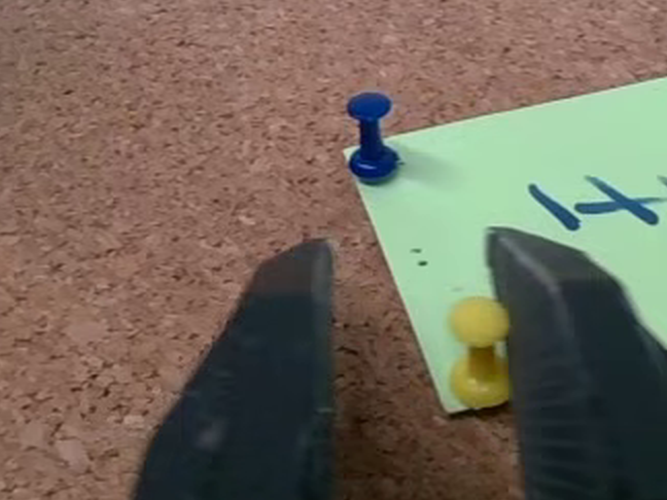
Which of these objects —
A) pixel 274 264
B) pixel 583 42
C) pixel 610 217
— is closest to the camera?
pixel 274 264

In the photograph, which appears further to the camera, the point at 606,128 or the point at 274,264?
the point at 606,128

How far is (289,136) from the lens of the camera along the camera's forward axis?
0.135 metres

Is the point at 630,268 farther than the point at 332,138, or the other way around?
the point at 332,138

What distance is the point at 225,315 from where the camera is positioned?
4.51 inches

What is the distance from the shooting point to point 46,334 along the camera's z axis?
11.5cm

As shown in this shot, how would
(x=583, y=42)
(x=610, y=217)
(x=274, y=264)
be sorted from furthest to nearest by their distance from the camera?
1. (x=583, y=42)
2. (x=610, y=217)
3. (x=274, y=264)

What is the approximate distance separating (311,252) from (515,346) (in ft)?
0.085

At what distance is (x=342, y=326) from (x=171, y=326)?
2.4 cm

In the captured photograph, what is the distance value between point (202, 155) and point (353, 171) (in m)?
0.026

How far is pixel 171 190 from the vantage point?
0.130 meters

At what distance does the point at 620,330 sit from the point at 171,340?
6.1 cm

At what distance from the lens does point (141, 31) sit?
15.7 centimetres

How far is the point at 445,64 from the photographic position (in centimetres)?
14.3

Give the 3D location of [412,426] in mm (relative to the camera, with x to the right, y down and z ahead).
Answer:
(10, 22, 102)

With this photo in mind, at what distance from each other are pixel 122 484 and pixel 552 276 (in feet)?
0.187

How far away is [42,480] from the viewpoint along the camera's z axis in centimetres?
10.2

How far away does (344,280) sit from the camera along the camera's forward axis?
11.6cm

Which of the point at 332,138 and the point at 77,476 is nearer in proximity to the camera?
the point at 77,476

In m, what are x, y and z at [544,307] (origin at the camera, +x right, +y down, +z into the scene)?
(0.021, 0.006, 0.082)

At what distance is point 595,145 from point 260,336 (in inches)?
2.88

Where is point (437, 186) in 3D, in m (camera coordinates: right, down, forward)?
(0.016, -0.010, 0.125)

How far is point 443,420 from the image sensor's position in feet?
0.335
